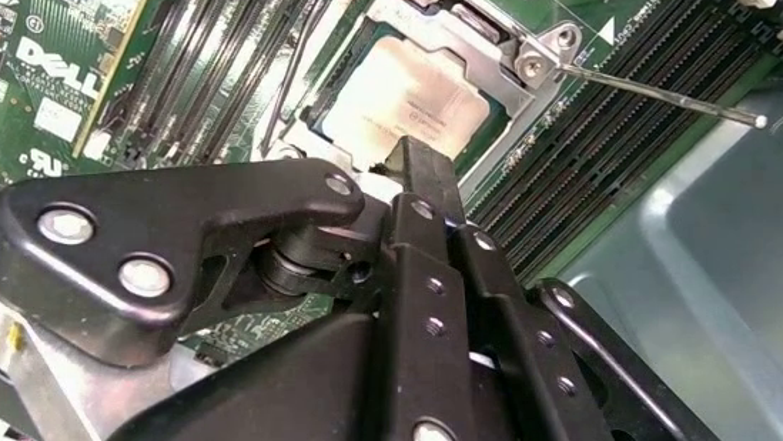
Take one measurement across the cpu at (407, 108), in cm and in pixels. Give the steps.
Real size ≈ 4.5 cm
Edge pixels: (355, 164), (451, 62)
Size in pixels = √((451 − 355)² + (164 − 62)²) = 140 px
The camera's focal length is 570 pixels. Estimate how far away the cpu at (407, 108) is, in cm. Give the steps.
Depth = focal length × real size / size in pixels = 570 × 4.5 / 140 = 18.3 cm
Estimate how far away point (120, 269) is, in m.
0.068
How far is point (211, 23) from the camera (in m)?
0.169
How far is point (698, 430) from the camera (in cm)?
9.8
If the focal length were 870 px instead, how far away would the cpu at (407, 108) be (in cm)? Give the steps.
Depth = focal length × real size / size in pixels = 870 × 4.5 / 140 = 28.0 cm
